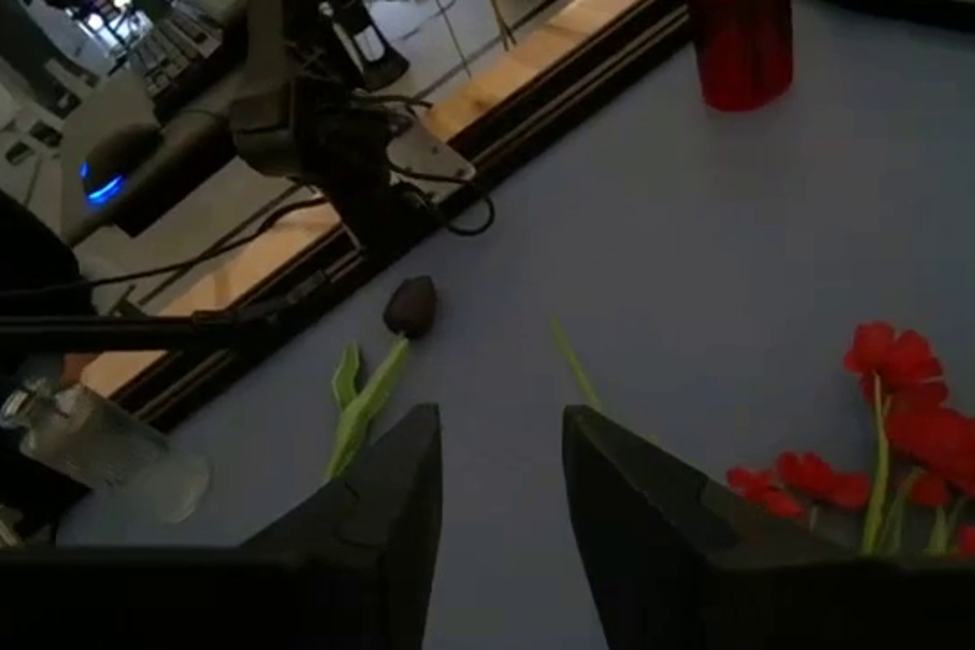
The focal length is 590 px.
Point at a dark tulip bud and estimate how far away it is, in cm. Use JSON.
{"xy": [412, 307], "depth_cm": 40.5}
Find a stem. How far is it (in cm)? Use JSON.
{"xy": [872, 520], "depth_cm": 22.0}
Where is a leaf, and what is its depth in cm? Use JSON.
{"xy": [343, 381], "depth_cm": 40.9}
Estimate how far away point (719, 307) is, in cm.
32.6
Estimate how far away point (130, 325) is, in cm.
42.9
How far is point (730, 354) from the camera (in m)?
0.31
